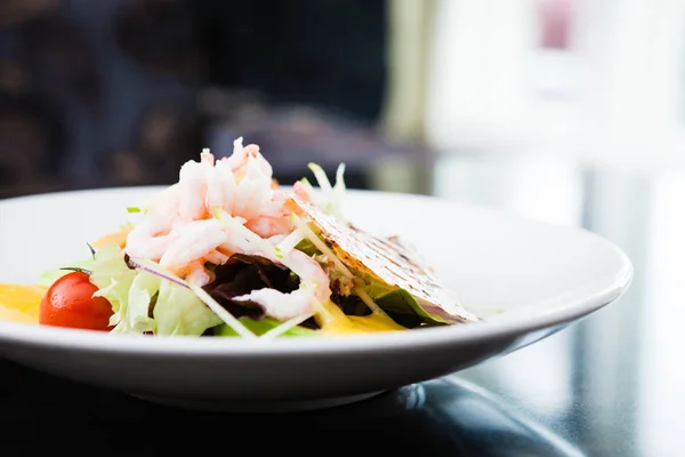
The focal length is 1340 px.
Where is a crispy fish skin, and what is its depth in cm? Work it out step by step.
Location: (386, 263)
Edge pixels: (292, 201), (480, 320)
Size in pixels = √((480 − 292)² + (320 − 201)²) = 222 px
Actual size ≈ 7.5 cm
Distance = focal length × actual size / size in pixels = 1340 × 7.5 / 222 = 45.3 cm
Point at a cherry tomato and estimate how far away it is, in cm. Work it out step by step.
Location: (74, 304)
Edge pixels: (43, 296), (112, 313)
Size in pixels = √((112 − 43)² + (313 − 296)²) = 71 px
Actual size ≈ 2.4 cm
Distance = focal length × actual size / size in pixels = 1340 × 2.4 / 71 = 45.3 cm
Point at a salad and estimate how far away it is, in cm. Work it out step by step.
Location: (247, 262)
Edge pixels: (45, 272), (428, 265)
Size in pixels = √((428 − 45)² + (272 − 265)²) = 383 px
Actual size ≈ 12.8 cm
Distance = focal length × actual size / size in pixels = 1340 × 12.8 / 383 = 44.8 cm
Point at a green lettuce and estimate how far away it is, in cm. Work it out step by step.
Location: (147, 298)
Edge pixels: (90, 267), (206, 329)
Size in pixels = √((206 − 90)² + (329 − 267)²) = 132 px
Actual size ≈ 4.3 cm
Distance = focal length × actual size / size in pixels = 1340 × 4.3 / 132 = 43.7 cm
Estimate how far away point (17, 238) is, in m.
0.54
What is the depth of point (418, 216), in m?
0.59
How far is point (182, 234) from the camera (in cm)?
43.9
